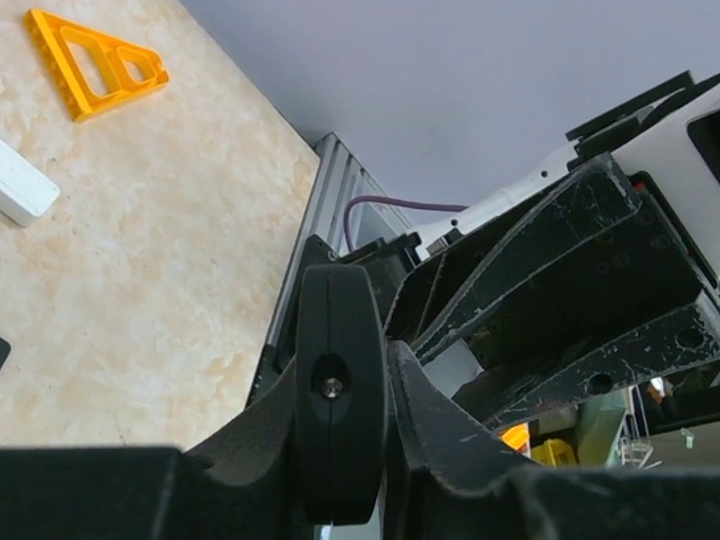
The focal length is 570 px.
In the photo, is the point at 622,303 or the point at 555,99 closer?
the point at 622,303

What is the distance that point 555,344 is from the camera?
0.226 m

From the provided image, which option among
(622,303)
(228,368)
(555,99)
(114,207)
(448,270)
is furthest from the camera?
(555,99)

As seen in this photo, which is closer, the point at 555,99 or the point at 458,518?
the point at 458,518

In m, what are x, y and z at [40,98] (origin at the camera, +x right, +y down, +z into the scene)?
(-0.261, -0.140, 0.463)

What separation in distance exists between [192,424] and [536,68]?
59.5 centimetres

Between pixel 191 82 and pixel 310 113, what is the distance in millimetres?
224

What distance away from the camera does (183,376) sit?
47.3 centimetres

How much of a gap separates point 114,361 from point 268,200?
0.290m

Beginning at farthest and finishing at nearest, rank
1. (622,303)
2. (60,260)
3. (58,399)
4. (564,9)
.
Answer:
(564,9), (60,260), (58,399), (622,303)

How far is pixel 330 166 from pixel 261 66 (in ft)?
0.528

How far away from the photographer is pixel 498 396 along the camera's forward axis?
0.207m

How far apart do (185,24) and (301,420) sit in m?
0.683

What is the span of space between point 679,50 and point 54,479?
83.4cm

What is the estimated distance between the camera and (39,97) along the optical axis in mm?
462

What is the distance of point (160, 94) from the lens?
1.911 ft

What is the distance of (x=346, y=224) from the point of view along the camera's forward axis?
76.0 cm

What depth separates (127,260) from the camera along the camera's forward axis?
47.3 cm

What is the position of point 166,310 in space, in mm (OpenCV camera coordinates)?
(-166, 35, 485)

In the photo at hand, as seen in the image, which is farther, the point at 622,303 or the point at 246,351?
the point at 246,351

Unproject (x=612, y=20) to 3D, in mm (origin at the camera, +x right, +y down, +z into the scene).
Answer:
(301, -298, 686)

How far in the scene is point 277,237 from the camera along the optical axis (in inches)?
25.61

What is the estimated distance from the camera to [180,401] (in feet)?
1.518
